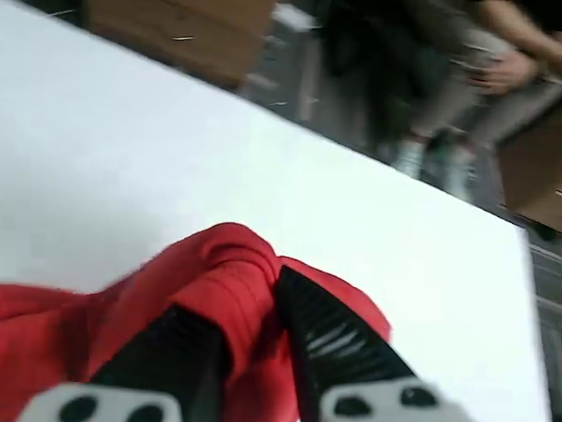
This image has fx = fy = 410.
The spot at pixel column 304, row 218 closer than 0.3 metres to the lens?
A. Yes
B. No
B. No

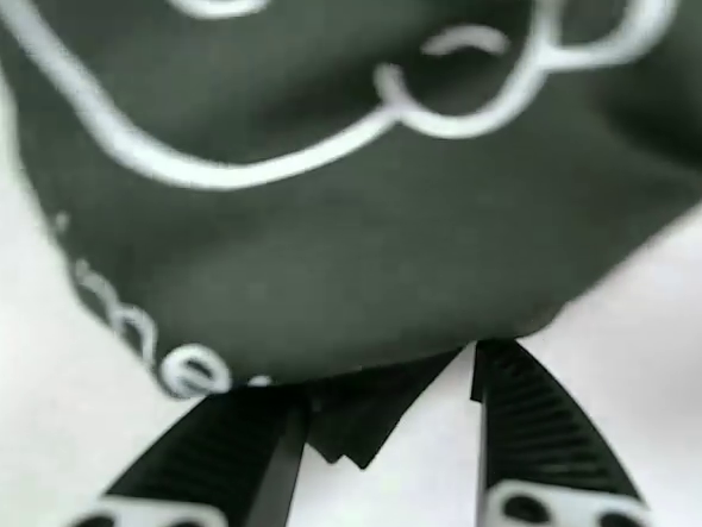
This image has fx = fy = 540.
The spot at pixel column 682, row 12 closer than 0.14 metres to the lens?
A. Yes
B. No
A. Yes

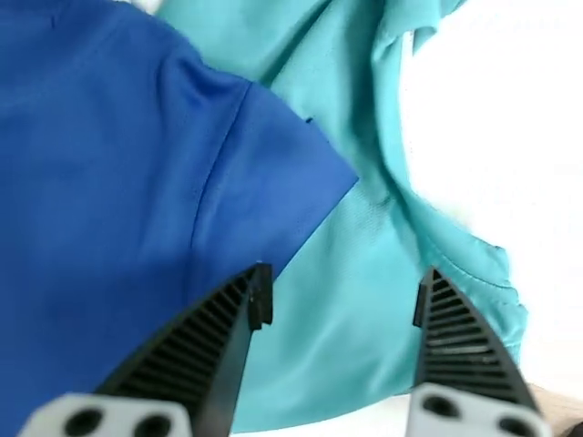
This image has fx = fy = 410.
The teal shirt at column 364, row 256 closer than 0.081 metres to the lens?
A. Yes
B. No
B. No

